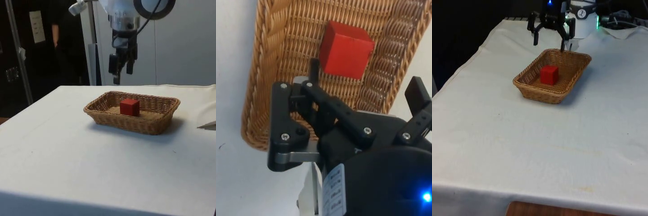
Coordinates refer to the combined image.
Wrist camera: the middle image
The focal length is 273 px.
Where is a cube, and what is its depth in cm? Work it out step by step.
Pixel: (346, 49)
Opposite edges: (339, 75), (352, 27)
Span in the image = √((352 - 339)² + (75 - 27)²) = 50 px
True span ≈ 6.3 cm
Depth = focal length × true span / span in the image = 273 × 6.3 / 50 = 34.4 cm
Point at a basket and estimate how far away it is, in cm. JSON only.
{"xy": [260, 80], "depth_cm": 33.3}
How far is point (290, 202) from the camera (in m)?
0.544
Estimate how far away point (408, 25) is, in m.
0.329
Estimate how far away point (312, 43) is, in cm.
36.2
